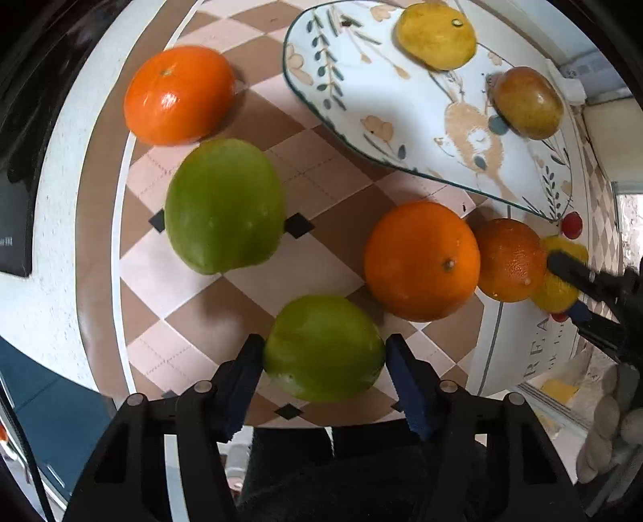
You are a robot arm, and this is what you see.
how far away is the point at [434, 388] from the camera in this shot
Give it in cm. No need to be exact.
Approx. 8 cm.
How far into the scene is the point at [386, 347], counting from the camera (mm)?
Approx. 114 mm.
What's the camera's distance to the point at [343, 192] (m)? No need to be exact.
Approx. 0.14 m.
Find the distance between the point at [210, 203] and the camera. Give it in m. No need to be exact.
Approx. 0.08 m.
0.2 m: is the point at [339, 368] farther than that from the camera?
No.
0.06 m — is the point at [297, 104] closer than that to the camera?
No.
